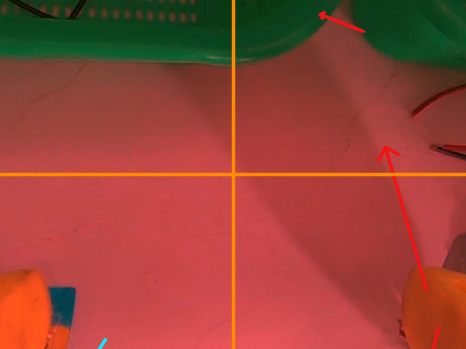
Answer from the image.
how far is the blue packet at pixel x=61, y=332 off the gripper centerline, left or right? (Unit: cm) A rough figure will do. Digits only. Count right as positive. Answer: -7
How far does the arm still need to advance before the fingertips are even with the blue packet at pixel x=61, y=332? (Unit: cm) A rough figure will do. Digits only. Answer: 7
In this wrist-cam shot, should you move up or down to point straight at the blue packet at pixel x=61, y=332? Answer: down
